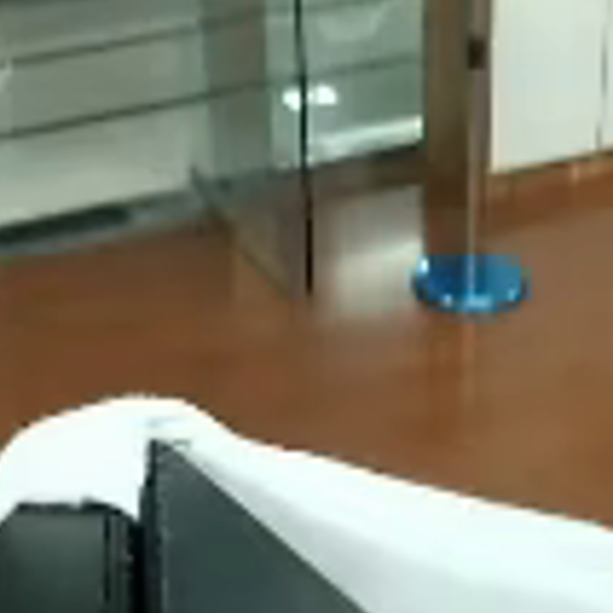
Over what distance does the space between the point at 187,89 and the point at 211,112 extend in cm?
7.8

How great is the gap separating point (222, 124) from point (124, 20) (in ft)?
1.069

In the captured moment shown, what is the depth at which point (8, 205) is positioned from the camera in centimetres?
290.0

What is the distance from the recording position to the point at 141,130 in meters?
2.941

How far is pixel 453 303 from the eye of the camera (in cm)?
280.7

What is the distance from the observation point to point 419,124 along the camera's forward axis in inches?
122.56

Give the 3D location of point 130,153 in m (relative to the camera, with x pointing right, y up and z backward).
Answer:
(-0.376, 0.329, -2.954)

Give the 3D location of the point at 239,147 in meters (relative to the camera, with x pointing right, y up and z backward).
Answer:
(-0.143, 0.343, -2.996)

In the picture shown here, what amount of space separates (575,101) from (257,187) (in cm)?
78.4

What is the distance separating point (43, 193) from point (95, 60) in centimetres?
31.0

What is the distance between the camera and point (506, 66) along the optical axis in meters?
3.135

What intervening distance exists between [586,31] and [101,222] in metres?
1.166

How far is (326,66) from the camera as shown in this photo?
2.957 metres

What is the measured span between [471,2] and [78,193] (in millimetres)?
913

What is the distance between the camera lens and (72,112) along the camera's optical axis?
2.853 metres

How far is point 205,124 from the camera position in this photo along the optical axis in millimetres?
2987

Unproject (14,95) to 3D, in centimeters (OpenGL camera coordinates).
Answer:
(-59.4, 43.2, -279.0)

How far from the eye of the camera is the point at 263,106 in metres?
2.922
